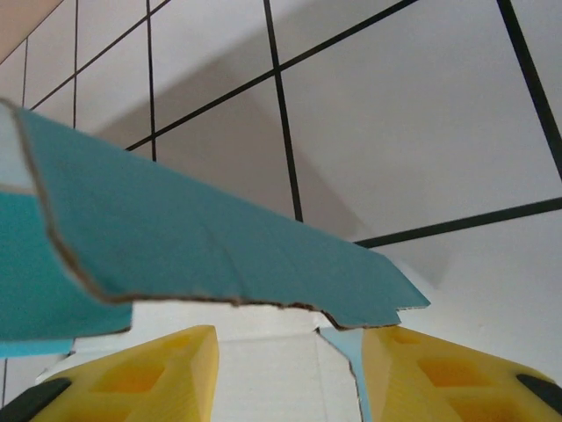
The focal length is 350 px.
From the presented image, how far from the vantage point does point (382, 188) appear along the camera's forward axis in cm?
14.4

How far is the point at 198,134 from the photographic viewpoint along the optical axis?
0.686 ft

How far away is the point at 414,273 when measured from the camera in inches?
5.22

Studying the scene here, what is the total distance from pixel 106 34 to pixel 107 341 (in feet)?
0.797

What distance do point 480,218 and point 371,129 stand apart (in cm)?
5.7

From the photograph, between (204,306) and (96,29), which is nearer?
(204,306)

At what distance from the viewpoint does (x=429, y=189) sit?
134 millimetres

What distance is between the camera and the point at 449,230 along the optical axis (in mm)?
129

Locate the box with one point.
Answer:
[176, 237]

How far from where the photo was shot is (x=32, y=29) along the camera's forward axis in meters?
0.374

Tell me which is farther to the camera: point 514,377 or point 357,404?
point 357,404

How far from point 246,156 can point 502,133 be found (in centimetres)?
11.7

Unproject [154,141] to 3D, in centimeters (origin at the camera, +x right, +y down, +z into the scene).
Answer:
(-8.4, -4.9, 23.1)

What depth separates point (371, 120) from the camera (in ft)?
0.497

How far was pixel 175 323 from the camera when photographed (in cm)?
19.6

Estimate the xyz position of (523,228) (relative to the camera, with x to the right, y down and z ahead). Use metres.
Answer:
(0.082, 0.005, 0.116)

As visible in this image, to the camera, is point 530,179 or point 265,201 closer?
point 530,179
